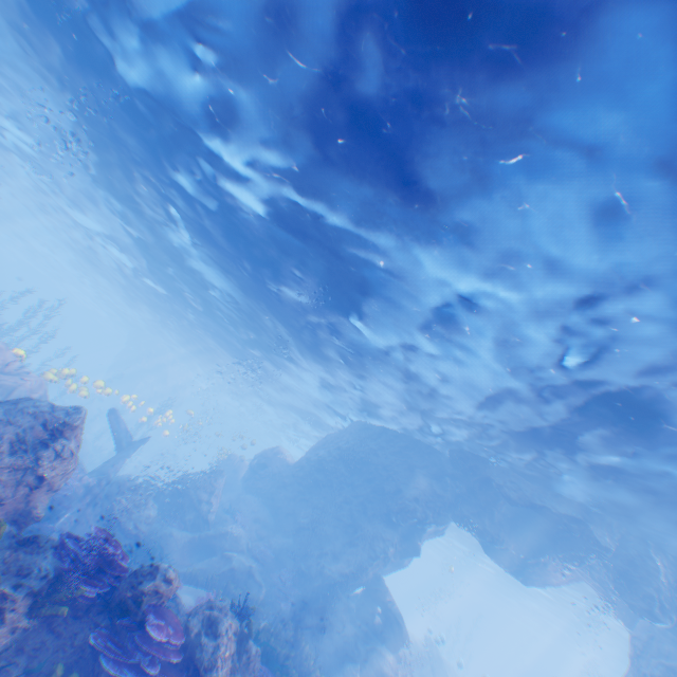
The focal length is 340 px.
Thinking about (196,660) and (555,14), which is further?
(196,660)

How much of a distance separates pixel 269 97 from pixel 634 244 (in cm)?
853

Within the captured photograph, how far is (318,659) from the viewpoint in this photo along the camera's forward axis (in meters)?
14.7

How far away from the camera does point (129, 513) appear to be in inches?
564

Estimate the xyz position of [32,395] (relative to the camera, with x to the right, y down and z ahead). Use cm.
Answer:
(-1244, 230, 1375)

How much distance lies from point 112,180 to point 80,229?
13153 mm

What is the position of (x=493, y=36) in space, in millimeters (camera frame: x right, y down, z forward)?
(2400, -4677, 5242)

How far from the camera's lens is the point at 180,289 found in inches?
943

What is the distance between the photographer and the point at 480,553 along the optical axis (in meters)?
37.0

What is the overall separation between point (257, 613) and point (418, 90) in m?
16.7

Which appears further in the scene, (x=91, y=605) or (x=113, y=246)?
(x=113, y=246)

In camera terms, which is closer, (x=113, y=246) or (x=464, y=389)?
(x=464, y=389)

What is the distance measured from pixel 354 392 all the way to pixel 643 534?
14.4 meters

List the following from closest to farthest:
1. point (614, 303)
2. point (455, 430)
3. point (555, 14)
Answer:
point (555, 14), point (614, 303), point (455, 430)

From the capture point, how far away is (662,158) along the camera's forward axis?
17.2 ft

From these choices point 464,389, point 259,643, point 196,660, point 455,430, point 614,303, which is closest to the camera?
point 196,660

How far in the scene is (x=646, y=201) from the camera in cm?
575

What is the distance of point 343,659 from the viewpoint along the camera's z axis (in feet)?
51.2

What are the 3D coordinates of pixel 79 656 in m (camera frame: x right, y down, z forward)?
(-4.56, 5.60, 5.96)

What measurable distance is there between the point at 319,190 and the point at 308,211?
102 cm

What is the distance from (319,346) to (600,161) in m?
13.9

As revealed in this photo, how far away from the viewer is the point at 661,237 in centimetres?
602

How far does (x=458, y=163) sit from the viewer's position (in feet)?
22.9
